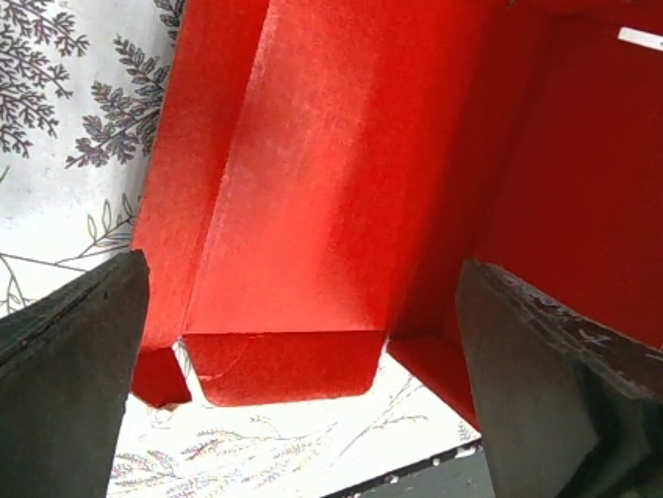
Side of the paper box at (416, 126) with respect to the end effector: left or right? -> right
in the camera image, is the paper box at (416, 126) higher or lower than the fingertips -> higher
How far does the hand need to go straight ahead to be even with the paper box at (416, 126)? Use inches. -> 2.6
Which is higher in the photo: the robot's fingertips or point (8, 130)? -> point (8, 130)
